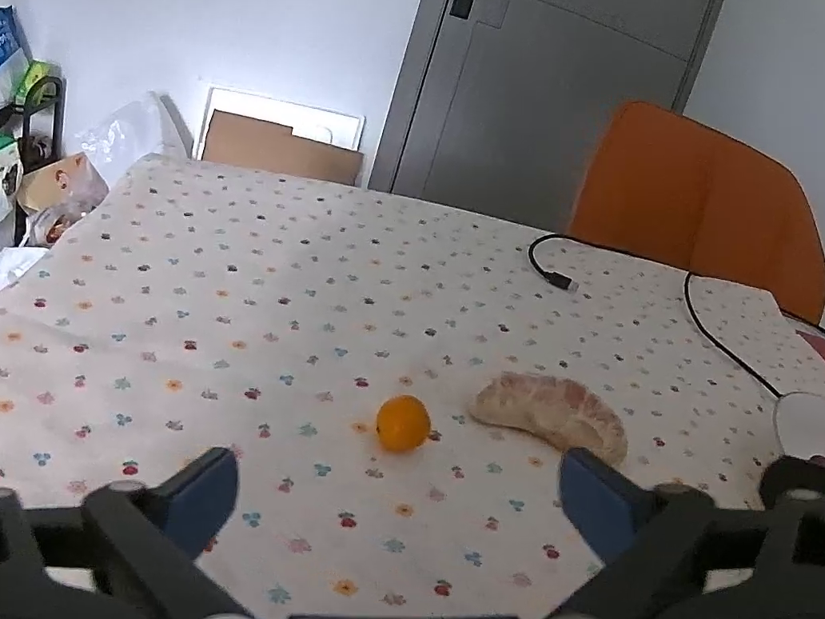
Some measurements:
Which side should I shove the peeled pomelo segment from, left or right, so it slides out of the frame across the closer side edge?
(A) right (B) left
B
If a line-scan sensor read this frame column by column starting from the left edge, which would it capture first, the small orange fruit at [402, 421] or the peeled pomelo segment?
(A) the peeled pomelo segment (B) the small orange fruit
B
